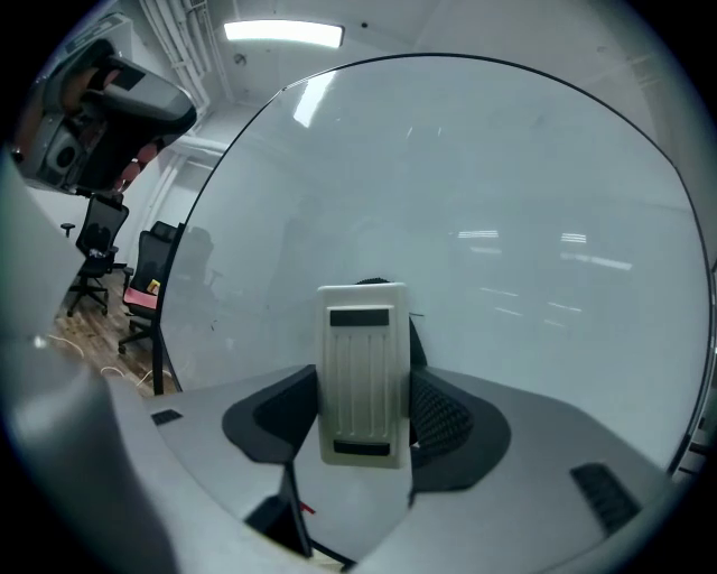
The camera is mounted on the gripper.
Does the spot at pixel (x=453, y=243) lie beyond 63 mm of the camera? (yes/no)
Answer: yes
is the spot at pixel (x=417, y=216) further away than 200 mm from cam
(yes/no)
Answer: no
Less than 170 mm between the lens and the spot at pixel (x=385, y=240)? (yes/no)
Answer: yes
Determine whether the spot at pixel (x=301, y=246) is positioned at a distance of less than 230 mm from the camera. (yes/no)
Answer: yes
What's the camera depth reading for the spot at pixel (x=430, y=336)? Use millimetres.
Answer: 113
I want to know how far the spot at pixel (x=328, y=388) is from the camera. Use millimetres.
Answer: 85
